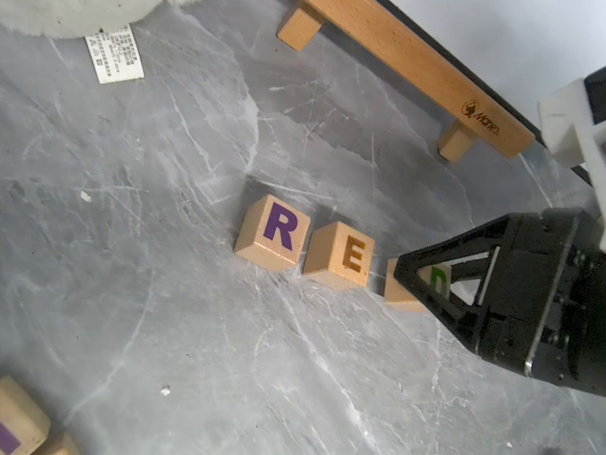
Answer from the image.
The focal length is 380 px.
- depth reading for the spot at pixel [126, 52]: 21.1cm
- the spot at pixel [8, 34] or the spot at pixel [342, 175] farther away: the spot at pixel [342, 175]
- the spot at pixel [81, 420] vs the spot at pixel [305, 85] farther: the spot at pixel [305, 85]
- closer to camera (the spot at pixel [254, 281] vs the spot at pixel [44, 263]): the spot at pixel [44, 263]
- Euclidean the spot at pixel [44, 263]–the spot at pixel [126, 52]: 11.6cm
